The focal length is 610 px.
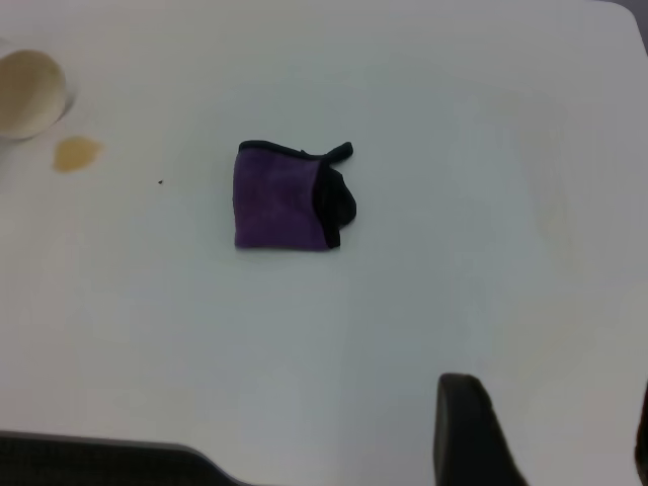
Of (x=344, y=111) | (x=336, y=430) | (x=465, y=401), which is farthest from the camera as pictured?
(x=344, y=111)

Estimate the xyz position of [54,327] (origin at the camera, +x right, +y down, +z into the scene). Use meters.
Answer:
(-0.217, 0.065, 0.509)

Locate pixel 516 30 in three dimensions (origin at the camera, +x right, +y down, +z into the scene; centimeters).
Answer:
(23.2, -25.5, 72.9)

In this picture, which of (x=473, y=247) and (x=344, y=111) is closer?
(x=473, y=247)

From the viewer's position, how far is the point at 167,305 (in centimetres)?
52.4

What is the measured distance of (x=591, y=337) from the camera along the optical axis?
20.54 inches

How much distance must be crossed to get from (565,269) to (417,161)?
17.3cm

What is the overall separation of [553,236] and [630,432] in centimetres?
18.3

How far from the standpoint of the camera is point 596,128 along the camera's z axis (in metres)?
0.650

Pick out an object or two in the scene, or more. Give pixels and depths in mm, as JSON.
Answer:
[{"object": "cup", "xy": [26, 90], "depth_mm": 620}, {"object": "rag", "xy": [285, 196], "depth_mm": 570}, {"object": "stain", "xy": [75, 152], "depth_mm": 607}]

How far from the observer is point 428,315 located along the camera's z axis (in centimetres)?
52.7

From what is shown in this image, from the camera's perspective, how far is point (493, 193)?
23.60 inches

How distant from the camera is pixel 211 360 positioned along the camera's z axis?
499 mm

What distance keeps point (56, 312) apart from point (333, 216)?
0.251 m

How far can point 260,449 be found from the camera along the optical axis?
0.463 metres

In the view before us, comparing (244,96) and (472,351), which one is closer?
(472,351)

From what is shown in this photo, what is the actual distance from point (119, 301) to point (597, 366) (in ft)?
1.312

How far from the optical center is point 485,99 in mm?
667
